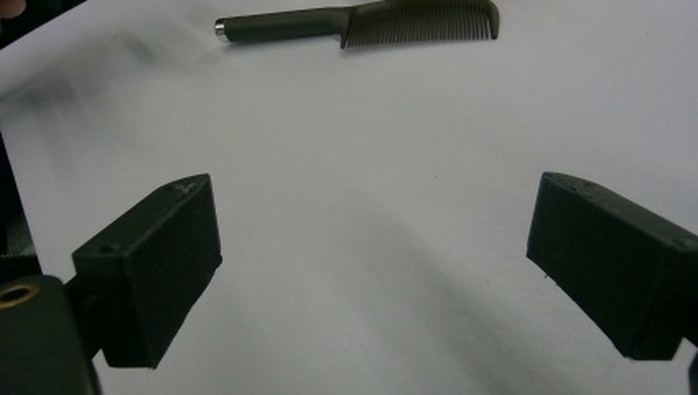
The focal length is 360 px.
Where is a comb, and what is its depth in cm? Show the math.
Pixel: (362, 23)
Opposite edges: (216, 33), (497, 16)
Size in the image = √((497 - 216)² + (33 - 16)²) = 282 px
Physical size ≈ 21.6 cm
Distance from the camera = focal length × physical size / size in the image = 360 × 21.6 / 282 = 27.6 cm
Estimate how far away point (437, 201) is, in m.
0.172
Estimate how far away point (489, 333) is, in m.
0.133
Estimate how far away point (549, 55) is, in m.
0.211
